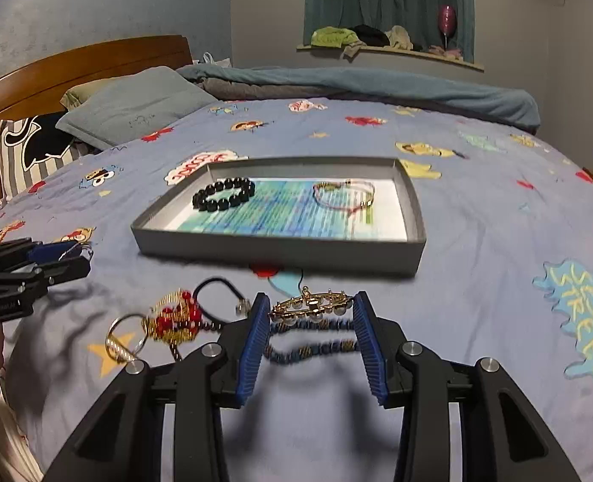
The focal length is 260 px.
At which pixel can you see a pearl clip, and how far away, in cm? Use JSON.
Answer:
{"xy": [121, 343], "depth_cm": 16.7}

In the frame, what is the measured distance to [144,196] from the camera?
381mm

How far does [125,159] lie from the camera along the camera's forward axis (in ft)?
1.80

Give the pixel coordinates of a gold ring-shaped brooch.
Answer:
(310, 305)

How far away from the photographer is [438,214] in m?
0.27

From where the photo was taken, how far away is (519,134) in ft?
2.17

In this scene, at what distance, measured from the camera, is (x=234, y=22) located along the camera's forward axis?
1780mm

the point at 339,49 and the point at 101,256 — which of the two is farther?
the point at 339,49

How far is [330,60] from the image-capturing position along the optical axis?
6.028 ft

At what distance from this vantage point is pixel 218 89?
112.1 centimetres

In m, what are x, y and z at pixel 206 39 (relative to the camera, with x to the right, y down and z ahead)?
(-0.766, -1.643, 1.590)

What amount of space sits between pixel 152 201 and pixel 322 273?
0.992ft

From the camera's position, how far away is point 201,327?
178 millimetres

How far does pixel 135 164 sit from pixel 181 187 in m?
0.29

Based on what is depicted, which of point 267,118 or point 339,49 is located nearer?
point 267,118

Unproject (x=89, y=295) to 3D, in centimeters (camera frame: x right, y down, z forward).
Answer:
(-21.7, 5.7, 20.7)

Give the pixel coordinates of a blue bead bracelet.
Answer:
(313, 347)

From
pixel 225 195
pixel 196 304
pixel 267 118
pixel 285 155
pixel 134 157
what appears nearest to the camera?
pixel 196 304

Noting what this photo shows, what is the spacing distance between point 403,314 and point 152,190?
41.8 cm

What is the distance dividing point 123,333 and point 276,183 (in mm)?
280

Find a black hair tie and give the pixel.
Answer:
(221, 294)
